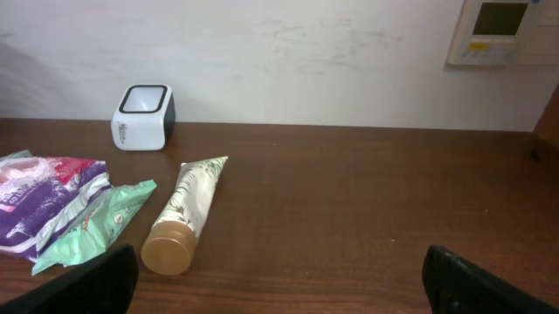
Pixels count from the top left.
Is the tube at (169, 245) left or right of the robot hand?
It's left for the tube at (169, 245).

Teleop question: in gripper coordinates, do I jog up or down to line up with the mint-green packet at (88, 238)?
Go down.

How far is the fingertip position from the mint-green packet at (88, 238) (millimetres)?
267 millimetres in a straight line.

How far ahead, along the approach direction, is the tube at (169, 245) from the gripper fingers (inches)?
Around 5.3 inches to go.

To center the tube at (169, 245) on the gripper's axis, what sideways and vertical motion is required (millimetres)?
The gripper should go 102 millimetres to the left and 118 millimetres down.

